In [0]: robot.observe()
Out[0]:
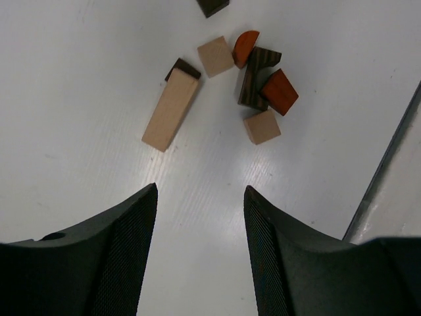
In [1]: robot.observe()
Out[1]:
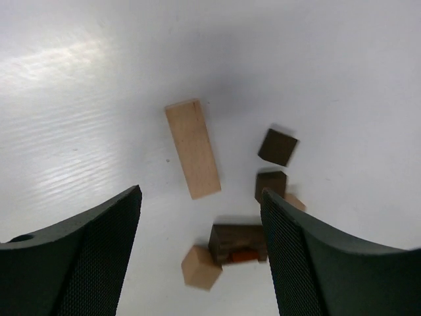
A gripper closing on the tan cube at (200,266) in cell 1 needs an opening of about 1.6 inches.
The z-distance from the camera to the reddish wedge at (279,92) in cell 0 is 10.7 inches.
